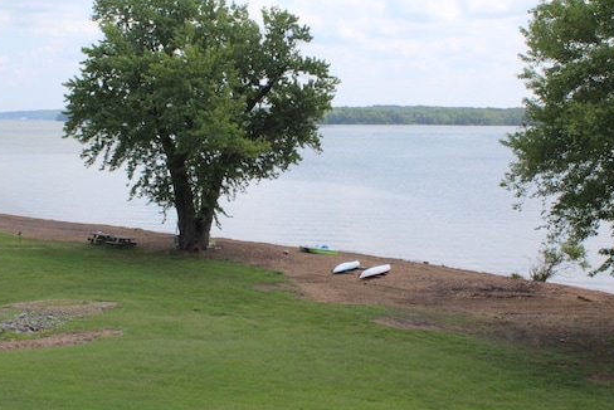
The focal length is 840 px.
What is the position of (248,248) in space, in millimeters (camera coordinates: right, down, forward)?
(-2759, 2048, 39690)

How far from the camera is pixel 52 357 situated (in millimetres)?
19028

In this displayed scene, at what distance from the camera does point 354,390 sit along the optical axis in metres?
17.7

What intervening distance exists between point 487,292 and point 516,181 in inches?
252

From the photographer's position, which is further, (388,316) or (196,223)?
(196,223)

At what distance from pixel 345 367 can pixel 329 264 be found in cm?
1717

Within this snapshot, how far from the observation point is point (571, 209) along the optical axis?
23.9 metres

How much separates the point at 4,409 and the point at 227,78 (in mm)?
22627

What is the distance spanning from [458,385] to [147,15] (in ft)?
78.6

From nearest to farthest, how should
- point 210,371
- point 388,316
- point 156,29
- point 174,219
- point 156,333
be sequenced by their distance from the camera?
1. point 210,371
2. point 156,333
3. point 388,316
4. point 156,29
5. point 174,219

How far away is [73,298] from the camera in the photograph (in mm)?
26061

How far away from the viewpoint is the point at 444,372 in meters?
19.9

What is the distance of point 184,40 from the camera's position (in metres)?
35.2

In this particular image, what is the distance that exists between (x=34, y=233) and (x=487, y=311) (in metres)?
25.4

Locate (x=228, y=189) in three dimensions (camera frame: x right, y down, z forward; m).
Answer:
(-3.55, -0.71, 38.02)

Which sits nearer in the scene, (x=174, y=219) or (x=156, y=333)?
(x=156, y=333)

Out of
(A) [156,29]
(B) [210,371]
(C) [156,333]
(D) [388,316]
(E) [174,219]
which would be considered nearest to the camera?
(B) [210,371]

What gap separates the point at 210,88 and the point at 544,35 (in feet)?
49.5

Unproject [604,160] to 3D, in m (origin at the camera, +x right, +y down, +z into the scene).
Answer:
(7.67, -1.15, 21.49)

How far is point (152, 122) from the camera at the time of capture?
34.5 meters

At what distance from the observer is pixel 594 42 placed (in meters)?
22.1

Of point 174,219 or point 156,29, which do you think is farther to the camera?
point 174,219

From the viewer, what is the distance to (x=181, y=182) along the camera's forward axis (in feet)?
120
